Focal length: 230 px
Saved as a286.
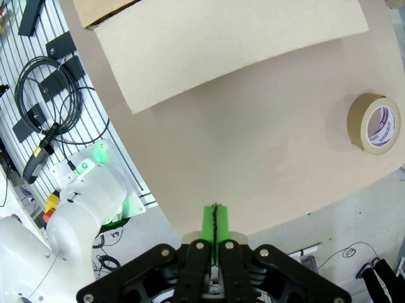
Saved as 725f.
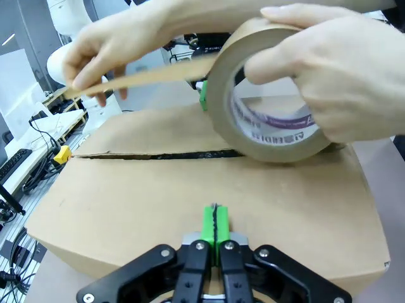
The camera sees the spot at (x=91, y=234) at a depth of 18 centimetres.
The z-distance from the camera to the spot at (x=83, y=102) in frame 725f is 66 centimetres.
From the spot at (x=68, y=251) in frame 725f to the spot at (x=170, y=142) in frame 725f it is 16 centimetres.
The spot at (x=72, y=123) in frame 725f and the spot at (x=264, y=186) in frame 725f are 101 centimetres apart.
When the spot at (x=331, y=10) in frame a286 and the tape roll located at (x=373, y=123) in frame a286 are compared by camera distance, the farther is the tape roll located at (x=373, y=123) in frame a286.
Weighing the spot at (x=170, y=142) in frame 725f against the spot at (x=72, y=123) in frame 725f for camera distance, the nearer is the spot at (x=170, y=142) in frame 725f.
